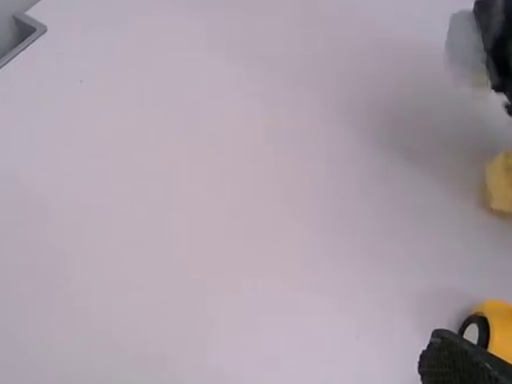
Prompt: Which way must you shift to be aligned with the held yellow block @ <511, 181>: left or right? Answer in a sentence.
Response: To line up with the held yellow block @ <511, 181>, the gripper must shift right.

Prompt: Determine if the end effector, advanced 40 cm along its pointing direction, would still be short of the held yellow block @ <511, 181>. Reply YES or NO.
Response: NO

